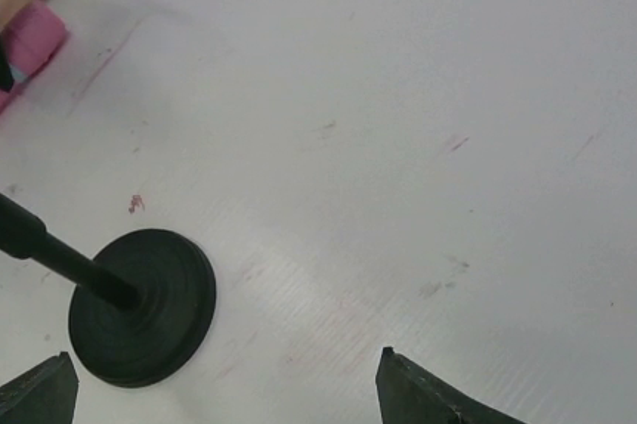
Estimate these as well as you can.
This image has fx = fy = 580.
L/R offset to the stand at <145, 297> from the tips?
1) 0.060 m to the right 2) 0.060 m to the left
2

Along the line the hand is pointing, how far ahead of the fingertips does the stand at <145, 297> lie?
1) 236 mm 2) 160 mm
2

